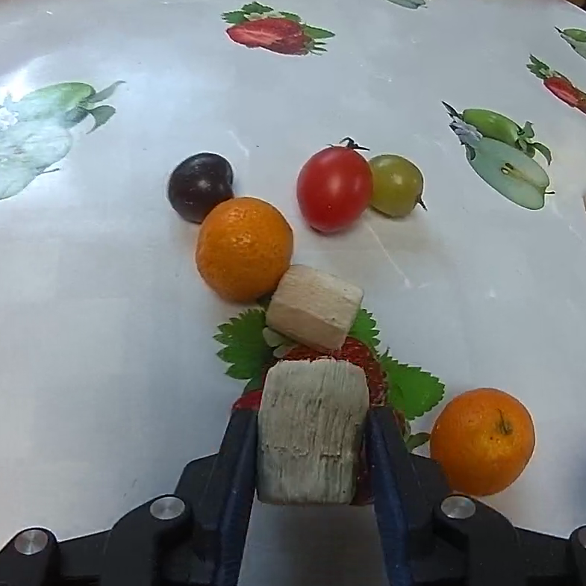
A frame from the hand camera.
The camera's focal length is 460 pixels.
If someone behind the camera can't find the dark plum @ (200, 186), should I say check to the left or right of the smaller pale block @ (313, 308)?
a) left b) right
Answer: a
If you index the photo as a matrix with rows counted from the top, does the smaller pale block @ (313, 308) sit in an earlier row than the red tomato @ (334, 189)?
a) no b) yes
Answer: a
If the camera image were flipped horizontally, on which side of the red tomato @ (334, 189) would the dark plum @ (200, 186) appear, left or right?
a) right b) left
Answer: a
